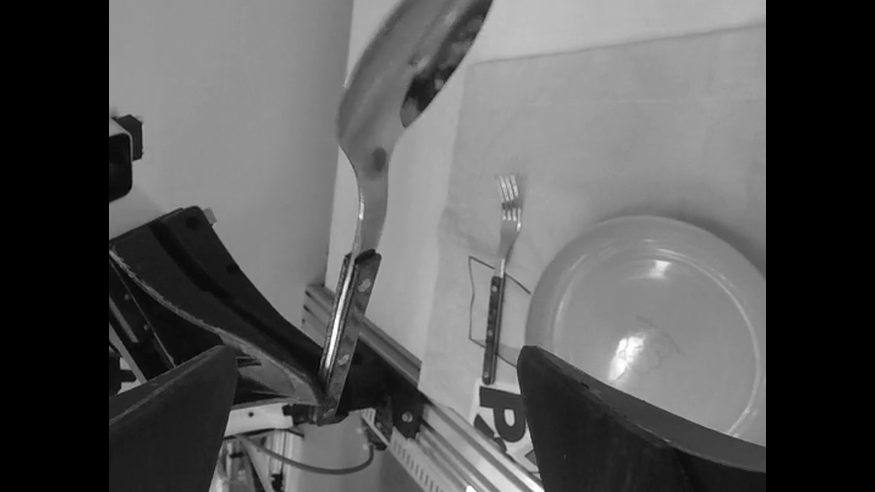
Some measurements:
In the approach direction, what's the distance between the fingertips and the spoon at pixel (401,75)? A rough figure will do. Approximately 4 cm.
